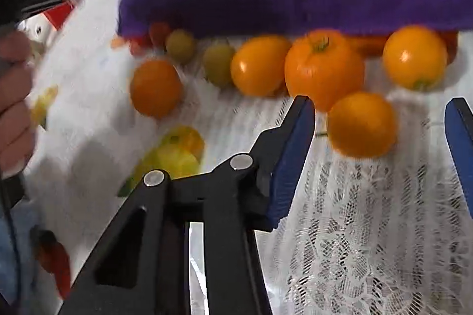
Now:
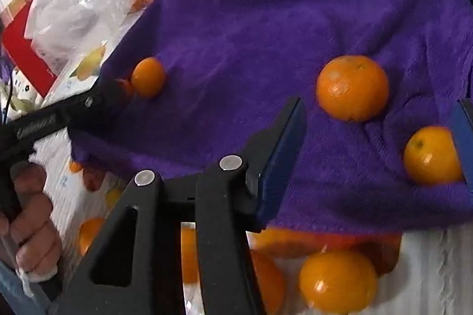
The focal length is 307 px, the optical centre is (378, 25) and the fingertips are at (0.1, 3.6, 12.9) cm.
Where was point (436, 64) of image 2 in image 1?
out of view
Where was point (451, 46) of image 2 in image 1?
out of view
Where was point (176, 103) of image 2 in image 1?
out of view
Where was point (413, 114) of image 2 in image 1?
out of view
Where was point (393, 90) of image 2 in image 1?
out of view
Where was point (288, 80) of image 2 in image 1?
out of view
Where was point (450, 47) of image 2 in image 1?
out of view
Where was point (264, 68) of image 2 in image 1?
out of view
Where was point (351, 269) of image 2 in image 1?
[429, 39]
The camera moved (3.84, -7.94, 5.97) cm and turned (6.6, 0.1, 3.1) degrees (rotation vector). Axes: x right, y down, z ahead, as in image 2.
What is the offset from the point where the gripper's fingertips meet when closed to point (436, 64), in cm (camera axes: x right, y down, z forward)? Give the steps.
Same point in image 1: out of view, so can't triangulate
Estimated depth ≈ 19.5 cm
Right of the camera = (x - centre x) × depth / focal length = (436 - 378) × 19.5 / 307 = 3.7 cm
Down from the camera = (y - centre y) × depth / focal length = (64 - 25) × 19.5 / 307 = 2.5 cm
From the fingertips = (right, down, depth) - fingertips = (3.7, 2.5, 19.5) - (0.1, 3.6, 12.9) = (3.6, -1.1, 6.6) cm
Between the fingers? no
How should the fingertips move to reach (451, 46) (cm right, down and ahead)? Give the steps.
Same point in image 1: out of view, so can't triangulate
Estimated depth ≈ 19.4 cm
Right of the camera = (x - centre x) × depth / focal length = (451 - 378) × 19.4 / 307 = 4.6 cm
Down from the camera = (y - centre y) × depth / focal length = (46 - 25) × 19.4 / 307 = 1.3 cm
From the fingertips = (right, down, depth) - fingertips = (4.6, 1.3, 19.4) - (0.1, 3.6, 12.9) = (4.5, -2.3, 6.5) cm
Between the fingers? no
